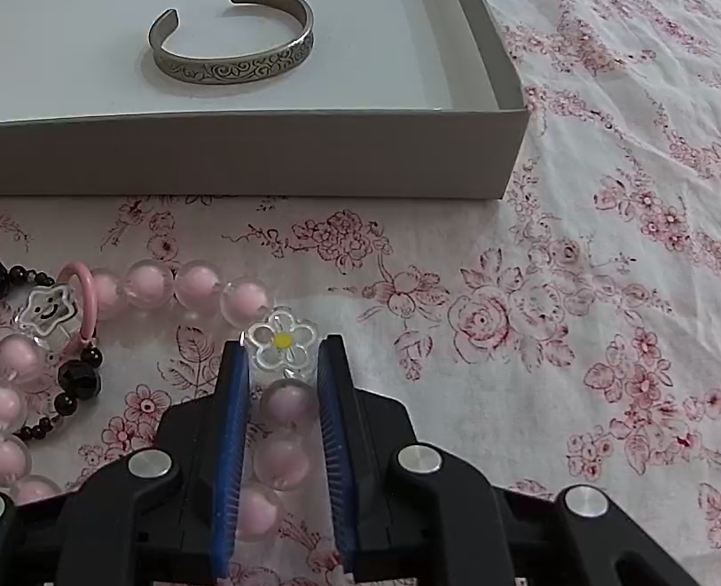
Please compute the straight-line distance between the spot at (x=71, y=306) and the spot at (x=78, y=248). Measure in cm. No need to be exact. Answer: 3 cm
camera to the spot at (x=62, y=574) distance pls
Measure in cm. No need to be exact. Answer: 5 cm
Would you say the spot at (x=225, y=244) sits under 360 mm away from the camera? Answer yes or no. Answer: Yes
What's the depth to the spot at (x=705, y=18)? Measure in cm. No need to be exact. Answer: 26 cm
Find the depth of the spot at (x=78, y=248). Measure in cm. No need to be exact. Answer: 15 cm
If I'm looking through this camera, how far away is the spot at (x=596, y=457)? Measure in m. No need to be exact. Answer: 0.12 m
